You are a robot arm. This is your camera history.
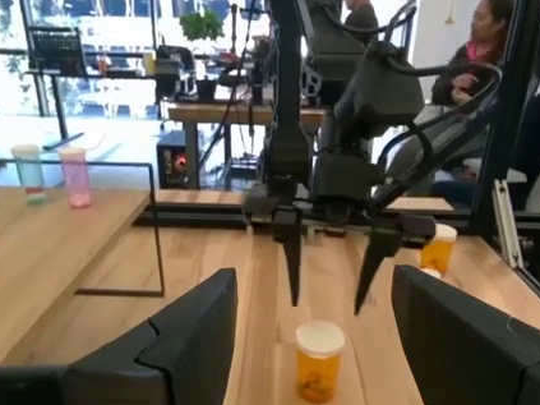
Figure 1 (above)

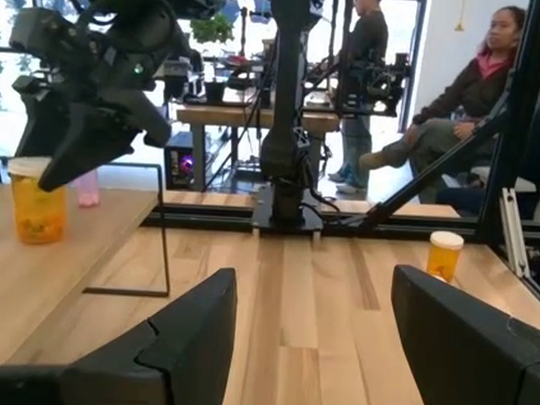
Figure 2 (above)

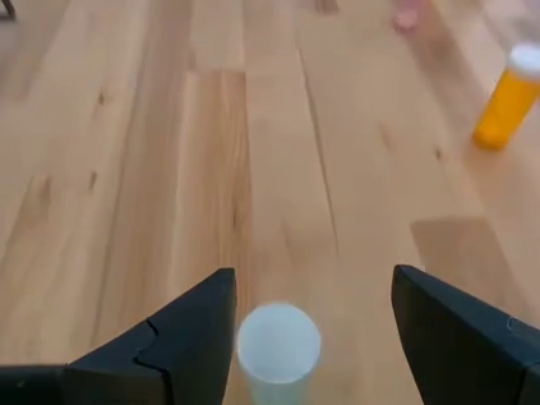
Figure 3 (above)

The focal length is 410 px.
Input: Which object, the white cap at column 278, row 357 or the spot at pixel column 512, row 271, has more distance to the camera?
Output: the spot at pixel column 512, row 271
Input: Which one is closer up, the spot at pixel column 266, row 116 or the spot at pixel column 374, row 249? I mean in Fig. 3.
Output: the spot at pixel column 374, row 249
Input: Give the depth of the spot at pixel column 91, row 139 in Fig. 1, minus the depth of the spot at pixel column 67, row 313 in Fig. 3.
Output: 12.0ft
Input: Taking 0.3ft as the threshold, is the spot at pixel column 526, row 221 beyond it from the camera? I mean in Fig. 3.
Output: yes
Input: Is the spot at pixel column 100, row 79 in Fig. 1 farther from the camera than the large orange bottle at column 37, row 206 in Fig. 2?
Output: yes
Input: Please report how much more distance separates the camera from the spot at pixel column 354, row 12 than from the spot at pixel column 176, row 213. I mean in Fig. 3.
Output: 0.5ft
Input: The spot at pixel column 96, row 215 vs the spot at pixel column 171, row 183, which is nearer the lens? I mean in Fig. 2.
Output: the spot at pixel column 96, row 215
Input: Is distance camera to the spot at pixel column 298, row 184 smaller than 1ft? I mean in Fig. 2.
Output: no
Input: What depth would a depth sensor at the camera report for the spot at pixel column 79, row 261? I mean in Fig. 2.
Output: 1.1ft
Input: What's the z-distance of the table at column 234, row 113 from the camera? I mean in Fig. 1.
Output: 6.6ft
